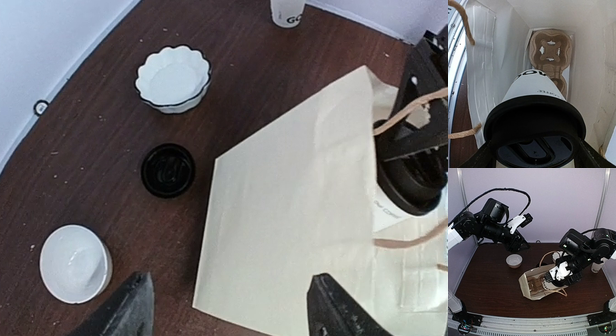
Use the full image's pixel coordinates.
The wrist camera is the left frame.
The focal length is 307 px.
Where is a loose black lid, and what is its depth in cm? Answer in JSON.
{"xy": [166, 169], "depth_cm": 48.7}
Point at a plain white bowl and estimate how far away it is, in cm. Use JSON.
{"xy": [75, 263], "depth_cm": 41.3}
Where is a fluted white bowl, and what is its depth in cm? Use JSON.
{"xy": [172, 77], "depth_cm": 57.4}
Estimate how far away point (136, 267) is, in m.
0.427
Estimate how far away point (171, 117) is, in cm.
54.5
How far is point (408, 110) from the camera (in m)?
0.175
